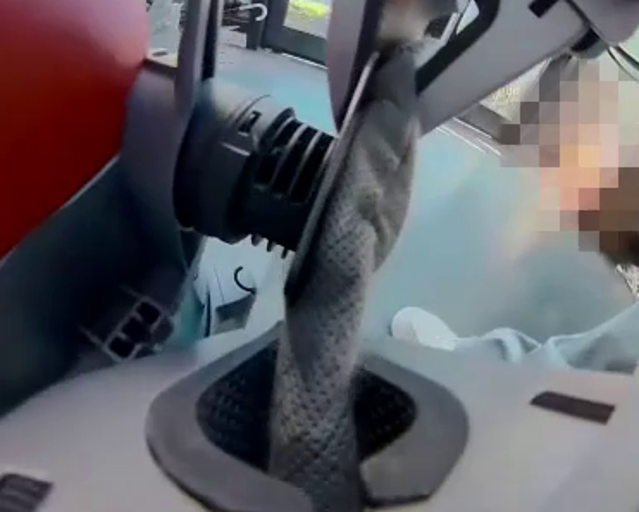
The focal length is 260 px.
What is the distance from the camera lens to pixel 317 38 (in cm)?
100.2

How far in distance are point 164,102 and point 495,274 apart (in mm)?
823

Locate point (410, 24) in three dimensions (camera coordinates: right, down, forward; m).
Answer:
(0.047, -0.107, 0.091)

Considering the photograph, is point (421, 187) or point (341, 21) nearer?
point (341, 21)

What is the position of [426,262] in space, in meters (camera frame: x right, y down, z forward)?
(0.258, 0.022, 0.620)

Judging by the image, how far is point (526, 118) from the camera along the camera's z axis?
3.693ft

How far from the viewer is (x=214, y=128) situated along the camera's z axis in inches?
2.93

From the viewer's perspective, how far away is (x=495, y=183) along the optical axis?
969 millimetres

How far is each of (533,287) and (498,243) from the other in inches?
6.78

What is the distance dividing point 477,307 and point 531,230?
55.8 cm

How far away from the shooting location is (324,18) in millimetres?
924

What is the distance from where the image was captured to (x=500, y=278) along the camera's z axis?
0.674 metres

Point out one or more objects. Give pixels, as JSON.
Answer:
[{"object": "dust bag", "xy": [341, 283]}]

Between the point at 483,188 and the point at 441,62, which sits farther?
the point at 483,188

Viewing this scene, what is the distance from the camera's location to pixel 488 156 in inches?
43.47

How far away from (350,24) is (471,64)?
0.051 m

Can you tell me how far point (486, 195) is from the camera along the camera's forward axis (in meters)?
0.886

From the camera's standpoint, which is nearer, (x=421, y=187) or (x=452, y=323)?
(x=452, y=323)
